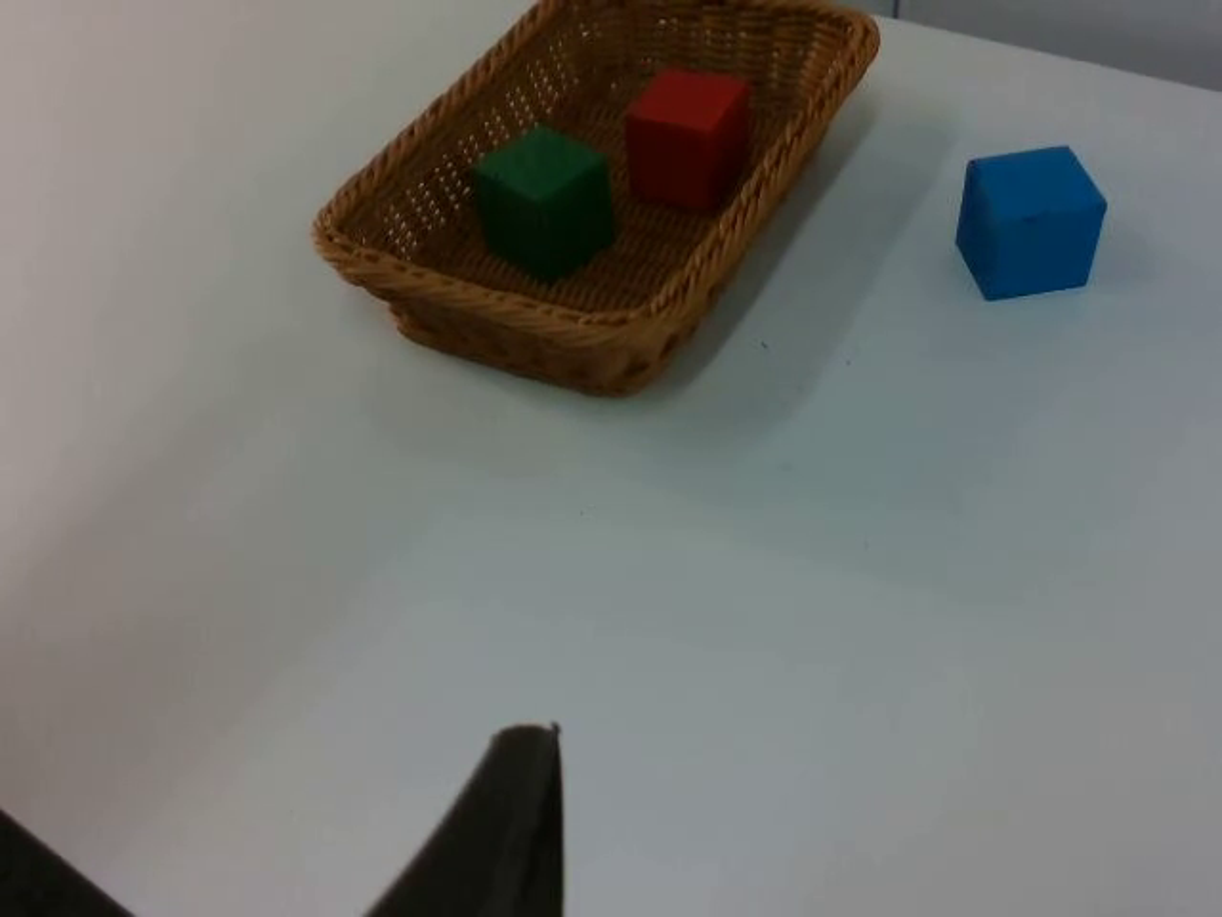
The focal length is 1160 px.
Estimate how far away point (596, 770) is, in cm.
42.4
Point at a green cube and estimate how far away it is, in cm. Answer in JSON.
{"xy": [545, 186], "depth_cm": 55.9}
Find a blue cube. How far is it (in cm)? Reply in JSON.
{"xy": [1033, 211], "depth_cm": 53.4}
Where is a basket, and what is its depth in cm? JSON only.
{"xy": [596, 333], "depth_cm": 48.1}
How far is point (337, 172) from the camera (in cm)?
69.1
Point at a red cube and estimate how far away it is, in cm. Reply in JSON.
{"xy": [690, 123], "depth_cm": 58.4}
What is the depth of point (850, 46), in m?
0.611
